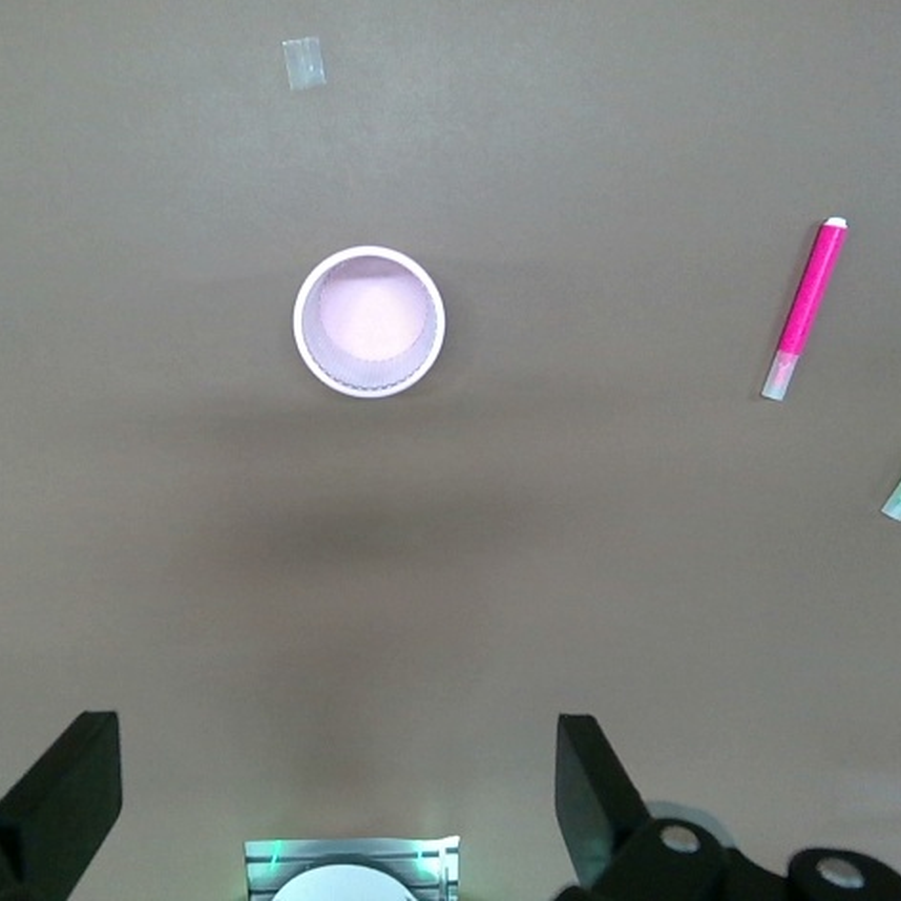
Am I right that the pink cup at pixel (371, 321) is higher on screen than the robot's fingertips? yes
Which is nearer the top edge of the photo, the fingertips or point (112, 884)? the fingertips
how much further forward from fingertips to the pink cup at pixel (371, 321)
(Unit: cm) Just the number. 37.5
